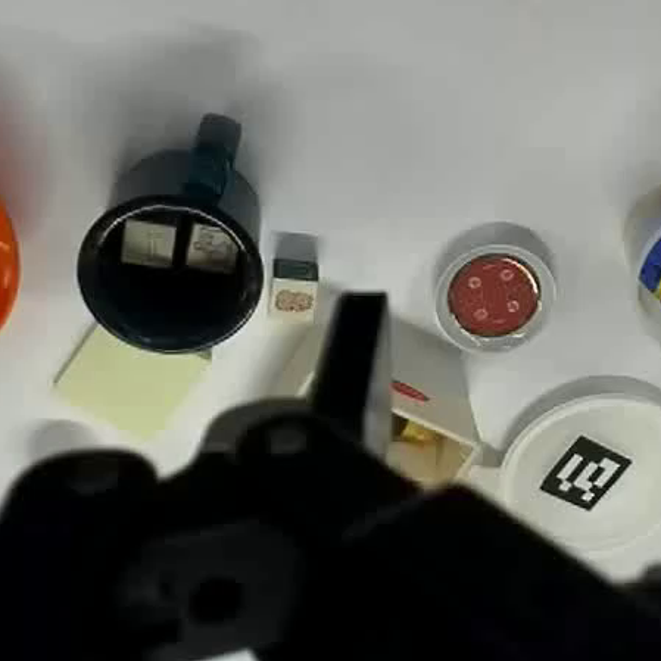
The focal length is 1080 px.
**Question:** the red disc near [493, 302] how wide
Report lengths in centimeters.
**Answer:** 6.3

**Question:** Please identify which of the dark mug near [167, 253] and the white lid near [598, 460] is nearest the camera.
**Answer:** dark mug

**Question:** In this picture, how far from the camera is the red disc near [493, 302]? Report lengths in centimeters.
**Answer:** 75.8

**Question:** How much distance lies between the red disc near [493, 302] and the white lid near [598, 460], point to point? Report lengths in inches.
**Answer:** 6.7

